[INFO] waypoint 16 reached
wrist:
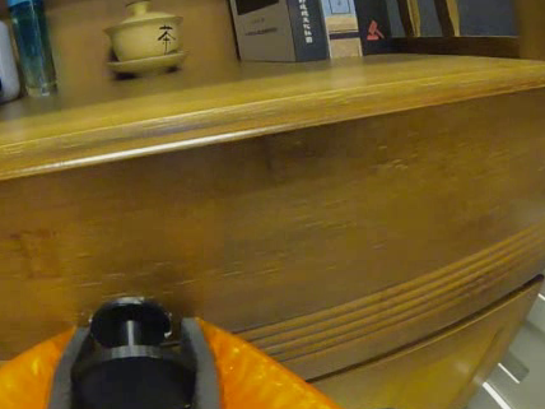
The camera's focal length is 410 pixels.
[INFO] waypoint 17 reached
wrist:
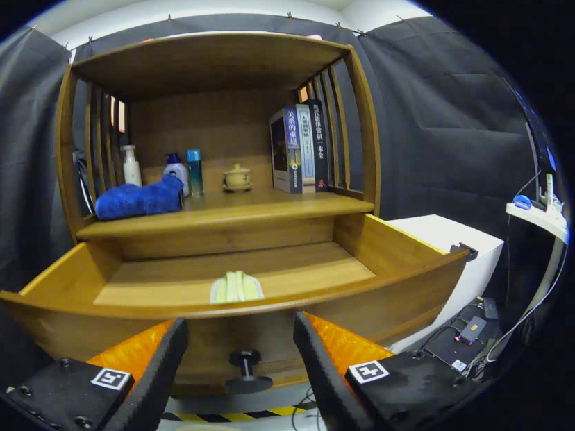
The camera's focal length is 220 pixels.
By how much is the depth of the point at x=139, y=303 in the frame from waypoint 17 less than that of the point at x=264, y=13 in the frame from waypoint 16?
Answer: 8.4 cm
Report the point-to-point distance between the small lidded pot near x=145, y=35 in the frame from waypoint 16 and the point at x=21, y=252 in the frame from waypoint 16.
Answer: Roughly 31.5 cm
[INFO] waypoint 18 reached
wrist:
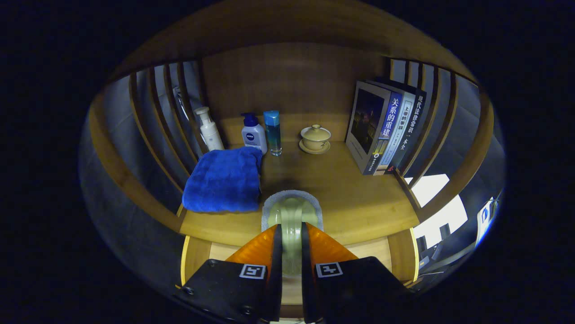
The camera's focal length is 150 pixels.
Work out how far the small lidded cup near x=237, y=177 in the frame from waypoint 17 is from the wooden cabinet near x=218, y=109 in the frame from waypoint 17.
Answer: Roughly 27.0 cm
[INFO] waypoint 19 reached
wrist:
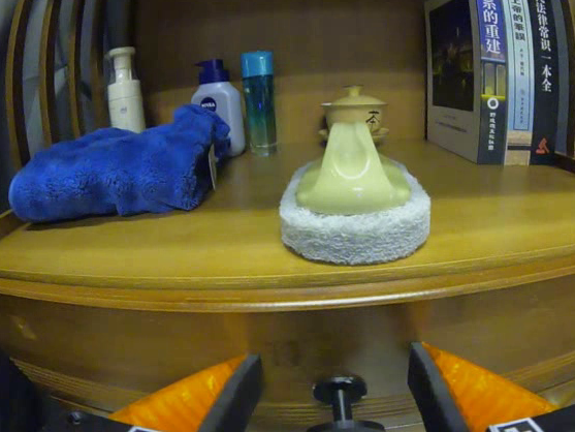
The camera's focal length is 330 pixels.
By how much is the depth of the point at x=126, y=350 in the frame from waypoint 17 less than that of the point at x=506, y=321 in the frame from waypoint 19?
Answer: 5.5 cm
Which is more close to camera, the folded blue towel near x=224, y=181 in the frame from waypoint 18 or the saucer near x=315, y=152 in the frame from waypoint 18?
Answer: The folded blue towel
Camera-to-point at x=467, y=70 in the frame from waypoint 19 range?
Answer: Roughly 27.7 cm
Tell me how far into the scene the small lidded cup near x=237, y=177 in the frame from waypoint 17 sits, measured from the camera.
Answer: Roughly 59.1 cm
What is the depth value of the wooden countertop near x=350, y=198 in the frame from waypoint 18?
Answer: Roughly 27.8 cm
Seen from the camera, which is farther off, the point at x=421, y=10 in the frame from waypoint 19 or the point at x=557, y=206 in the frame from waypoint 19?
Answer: The point at x=421, y=10 in the frame from waypoint 19
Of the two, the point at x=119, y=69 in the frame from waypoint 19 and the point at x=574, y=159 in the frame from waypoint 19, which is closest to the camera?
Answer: The point at x=574, y=159 in the frame from waypoint 19
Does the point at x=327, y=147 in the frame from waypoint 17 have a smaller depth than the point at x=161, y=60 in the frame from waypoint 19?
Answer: No
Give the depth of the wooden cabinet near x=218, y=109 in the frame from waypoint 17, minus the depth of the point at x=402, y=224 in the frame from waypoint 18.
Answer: 39.8 cm
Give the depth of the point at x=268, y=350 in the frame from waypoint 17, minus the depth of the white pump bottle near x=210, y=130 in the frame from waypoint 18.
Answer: -20.3 cm
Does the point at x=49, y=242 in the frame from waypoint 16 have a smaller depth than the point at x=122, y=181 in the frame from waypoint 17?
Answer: Yes
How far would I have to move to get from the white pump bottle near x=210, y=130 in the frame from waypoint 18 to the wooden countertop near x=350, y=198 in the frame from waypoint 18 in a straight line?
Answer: Roughly 40.6 cm
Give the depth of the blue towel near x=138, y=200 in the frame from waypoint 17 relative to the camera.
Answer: Roughly 34.7 cm
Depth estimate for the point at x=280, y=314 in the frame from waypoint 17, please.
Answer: Roughly 13.9 cm
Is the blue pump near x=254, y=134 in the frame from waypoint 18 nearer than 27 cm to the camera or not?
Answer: No
